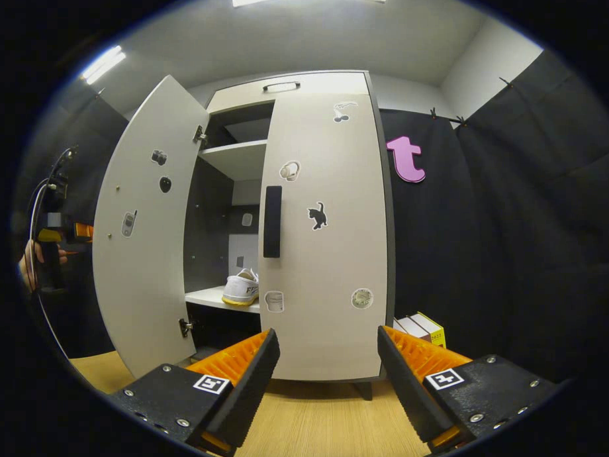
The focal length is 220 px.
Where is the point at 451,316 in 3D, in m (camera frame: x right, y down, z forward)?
(0.634, 0.440, 0.682)

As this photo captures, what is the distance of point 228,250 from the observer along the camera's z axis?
76.6cm

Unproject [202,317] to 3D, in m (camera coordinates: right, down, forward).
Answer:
(-0.315, 0.300, 0.532)

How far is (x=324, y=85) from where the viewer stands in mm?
489

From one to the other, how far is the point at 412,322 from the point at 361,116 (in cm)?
61.8

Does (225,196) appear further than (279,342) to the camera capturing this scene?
Yes

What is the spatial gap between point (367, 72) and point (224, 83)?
2.070 meters

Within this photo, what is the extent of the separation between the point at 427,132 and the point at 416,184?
0.403m

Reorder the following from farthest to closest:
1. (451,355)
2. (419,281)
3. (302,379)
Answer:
(419,281) → (302,379) → (451,355)

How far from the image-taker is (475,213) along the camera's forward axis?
2.430 feet

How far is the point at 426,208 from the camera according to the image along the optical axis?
2.662ft

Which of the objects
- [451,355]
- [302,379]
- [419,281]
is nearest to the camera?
[451,355]

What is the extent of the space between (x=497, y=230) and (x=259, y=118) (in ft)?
3.462

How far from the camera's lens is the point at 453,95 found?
1.277 meters

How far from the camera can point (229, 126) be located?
2.089ft

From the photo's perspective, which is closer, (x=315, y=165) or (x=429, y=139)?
(x=315, y=165)

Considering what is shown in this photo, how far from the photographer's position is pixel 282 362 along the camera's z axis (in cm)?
37.2

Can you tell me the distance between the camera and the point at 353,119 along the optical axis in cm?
44.0

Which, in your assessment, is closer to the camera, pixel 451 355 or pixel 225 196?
pixel 451 355

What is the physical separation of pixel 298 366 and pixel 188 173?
0.604 metres

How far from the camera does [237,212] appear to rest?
30.74 inches

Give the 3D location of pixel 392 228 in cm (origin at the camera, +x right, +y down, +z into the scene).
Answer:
(17.3, -0.1, 39.0)

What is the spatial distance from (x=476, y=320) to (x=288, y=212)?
0.955 metres
